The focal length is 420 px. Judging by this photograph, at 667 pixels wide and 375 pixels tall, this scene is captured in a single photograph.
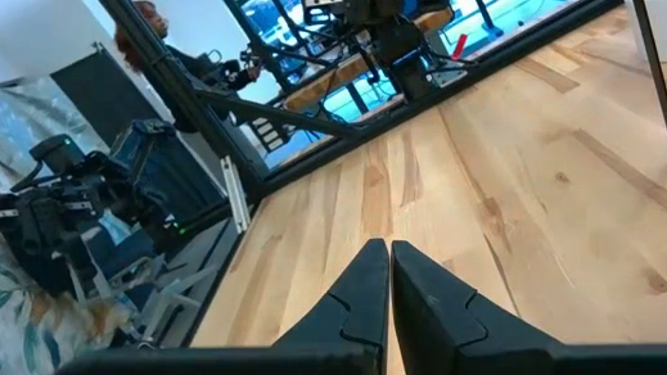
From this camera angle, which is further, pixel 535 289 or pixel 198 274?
pixel 198 274

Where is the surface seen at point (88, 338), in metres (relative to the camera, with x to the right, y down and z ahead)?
(-1.304, 0.805, 2.295)

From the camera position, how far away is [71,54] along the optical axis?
330.6 centimetres

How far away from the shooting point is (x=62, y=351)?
7.095ft

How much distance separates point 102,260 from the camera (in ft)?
7.504

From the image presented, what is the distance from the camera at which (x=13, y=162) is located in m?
2.496

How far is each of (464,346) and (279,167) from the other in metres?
0.821

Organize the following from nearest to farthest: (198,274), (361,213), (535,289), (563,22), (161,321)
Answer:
(535,289)
(361,213)
(563,22)
(161,321)
(198,274)

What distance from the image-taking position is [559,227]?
1.051 ft

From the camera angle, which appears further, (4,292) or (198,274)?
(198,274)

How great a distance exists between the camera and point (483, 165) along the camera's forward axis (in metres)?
0.463

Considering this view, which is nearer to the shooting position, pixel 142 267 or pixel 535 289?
pixel 535 289

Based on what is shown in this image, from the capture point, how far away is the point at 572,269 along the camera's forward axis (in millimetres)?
282

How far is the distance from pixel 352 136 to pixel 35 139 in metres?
2.707

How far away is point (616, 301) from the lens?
0.244m

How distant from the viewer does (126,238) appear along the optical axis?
2.348 meters

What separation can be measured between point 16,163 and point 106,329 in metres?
1.091

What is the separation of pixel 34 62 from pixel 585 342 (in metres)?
4.107

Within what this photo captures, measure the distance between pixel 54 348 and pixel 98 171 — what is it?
5.938 feet

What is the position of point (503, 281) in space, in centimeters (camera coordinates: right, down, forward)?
(12.8, 7.1, 30.8)

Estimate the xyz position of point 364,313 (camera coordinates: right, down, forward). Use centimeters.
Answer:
(0.5, 2.0, 6.7)

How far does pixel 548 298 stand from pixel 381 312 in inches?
10.01

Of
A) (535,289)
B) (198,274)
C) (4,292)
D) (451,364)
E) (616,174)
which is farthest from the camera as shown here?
(198,274)
